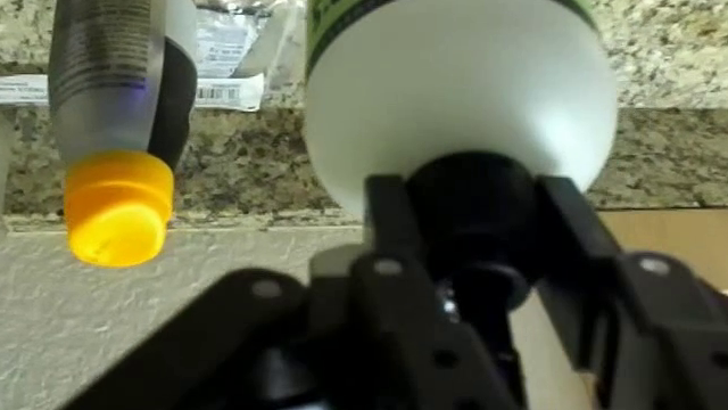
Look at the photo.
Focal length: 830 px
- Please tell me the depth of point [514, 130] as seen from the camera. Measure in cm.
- 16.1 centimeters
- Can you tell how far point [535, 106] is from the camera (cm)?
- 16.0 centimeters
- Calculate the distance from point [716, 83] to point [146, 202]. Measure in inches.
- 16.0 inches
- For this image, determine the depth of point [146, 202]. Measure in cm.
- 25.0 centimeters
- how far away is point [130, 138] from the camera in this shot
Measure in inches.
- 10.2 inches
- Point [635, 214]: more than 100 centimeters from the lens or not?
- no
